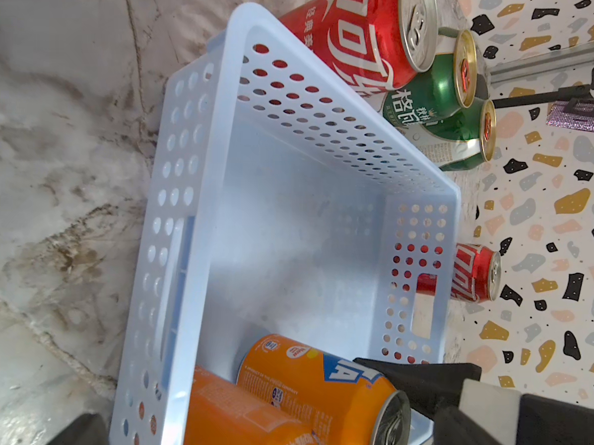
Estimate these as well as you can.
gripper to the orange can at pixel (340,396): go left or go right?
right
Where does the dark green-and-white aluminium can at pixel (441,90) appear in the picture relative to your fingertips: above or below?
Above
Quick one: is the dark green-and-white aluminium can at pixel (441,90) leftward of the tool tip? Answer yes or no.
No
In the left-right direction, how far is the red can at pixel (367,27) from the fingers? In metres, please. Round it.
right: 0.05
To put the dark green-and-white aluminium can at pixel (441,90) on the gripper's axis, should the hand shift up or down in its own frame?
up
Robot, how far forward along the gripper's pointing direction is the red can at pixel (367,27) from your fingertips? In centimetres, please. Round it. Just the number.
15
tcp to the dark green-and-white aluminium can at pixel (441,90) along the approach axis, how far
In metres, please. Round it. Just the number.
0.21
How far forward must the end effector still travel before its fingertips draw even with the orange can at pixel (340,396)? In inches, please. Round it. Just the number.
3
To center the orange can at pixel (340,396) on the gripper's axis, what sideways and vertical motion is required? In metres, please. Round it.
right: 0.04; down: 0.08
